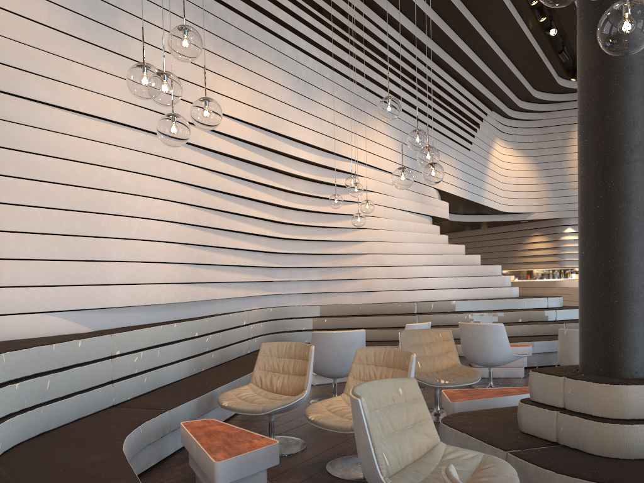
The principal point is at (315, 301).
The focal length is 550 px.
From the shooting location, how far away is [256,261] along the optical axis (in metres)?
6.61

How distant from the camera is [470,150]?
11786 millimetres

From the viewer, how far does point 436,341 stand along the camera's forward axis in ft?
17.5

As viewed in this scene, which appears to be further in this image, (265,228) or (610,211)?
(265,228)

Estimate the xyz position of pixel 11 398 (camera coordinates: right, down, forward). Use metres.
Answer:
(-1.66, 0.53, 3.03)

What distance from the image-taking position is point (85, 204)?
4085 mm

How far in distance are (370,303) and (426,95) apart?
14.2 feet

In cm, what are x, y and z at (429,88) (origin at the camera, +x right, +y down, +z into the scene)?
(207, -386, 1005)

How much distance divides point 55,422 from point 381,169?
20.2 feet

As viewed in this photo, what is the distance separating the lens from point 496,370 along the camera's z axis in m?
6.85

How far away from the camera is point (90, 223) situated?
4.12 meters

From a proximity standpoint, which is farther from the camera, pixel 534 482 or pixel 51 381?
pixel 51 381

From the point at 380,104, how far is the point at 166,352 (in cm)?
267

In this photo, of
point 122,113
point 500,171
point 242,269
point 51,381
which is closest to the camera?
point 51,381

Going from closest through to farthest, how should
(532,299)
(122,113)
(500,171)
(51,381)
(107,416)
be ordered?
(51,381), (107,416), (122,113), (532,299), (500,171)

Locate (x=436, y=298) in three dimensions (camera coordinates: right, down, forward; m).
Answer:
(1.81, -0.05, 8.32)

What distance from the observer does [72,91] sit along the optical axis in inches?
157

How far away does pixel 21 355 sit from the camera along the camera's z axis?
3.13 m

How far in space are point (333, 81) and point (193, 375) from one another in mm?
4167

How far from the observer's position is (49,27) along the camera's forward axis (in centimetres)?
389

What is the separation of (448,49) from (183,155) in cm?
710

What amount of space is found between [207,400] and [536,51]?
10352 millimetres
